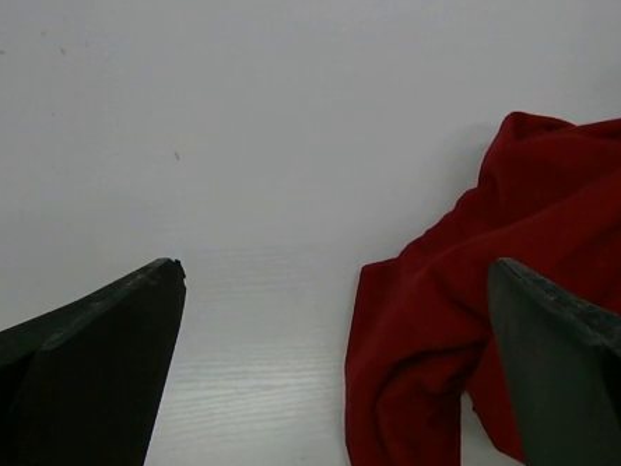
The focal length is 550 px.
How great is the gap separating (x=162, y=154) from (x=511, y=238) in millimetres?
264

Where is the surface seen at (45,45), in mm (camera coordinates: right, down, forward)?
(-218, -155, 460)

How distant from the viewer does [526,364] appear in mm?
116

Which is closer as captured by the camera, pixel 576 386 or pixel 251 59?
pixel 576 386

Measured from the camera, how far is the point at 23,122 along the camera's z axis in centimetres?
43.6

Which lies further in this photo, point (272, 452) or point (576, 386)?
point (272, 452)

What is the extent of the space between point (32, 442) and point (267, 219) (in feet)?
1.009

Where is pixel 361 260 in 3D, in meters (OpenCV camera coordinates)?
(0.035, 0.019, 0.375)

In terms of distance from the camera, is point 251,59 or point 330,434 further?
point 251,59

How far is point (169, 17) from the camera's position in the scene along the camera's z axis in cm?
46.2

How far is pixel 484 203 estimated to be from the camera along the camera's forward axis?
349 millimetres

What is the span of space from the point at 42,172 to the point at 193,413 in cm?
21.2

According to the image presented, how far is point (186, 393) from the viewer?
355 mm

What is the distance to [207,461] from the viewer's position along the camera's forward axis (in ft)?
1.115

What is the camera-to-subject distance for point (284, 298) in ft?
1.215

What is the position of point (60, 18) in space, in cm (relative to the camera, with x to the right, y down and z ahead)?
(-21.0, -18.1, 47.0)

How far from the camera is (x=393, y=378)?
1.039ft

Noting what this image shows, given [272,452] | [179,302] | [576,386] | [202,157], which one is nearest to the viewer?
[576,386]

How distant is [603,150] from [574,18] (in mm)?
205

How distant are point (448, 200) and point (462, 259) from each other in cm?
11.1

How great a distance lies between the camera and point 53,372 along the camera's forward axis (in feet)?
0.301

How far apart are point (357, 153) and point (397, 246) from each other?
0.078 m

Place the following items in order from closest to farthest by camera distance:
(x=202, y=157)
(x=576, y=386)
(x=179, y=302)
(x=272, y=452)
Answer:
(x=576, y=386), (x=179, y=302), (x=272, y=452), (x=202, y=157)
